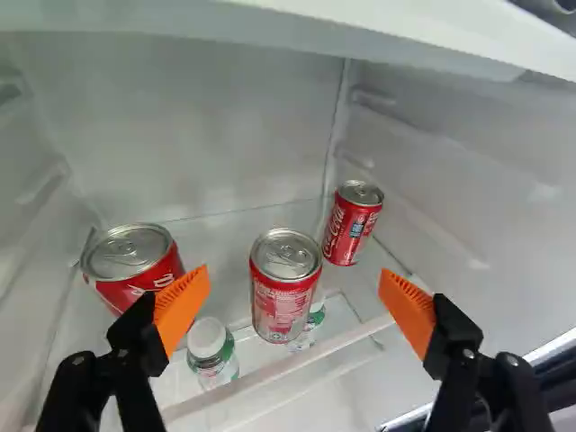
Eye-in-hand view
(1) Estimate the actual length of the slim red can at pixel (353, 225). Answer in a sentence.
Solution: From one end to the other, the slim red can at pixel (353, 225) is roughly 0.111 m.
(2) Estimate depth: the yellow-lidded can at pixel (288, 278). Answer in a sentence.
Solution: This photo doesn't show any yellow-lidded can.
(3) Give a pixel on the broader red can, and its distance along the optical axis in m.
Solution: (130, 261), 0.141 m
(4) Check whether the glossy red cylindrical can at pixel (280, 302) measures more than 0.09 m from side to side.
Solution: no
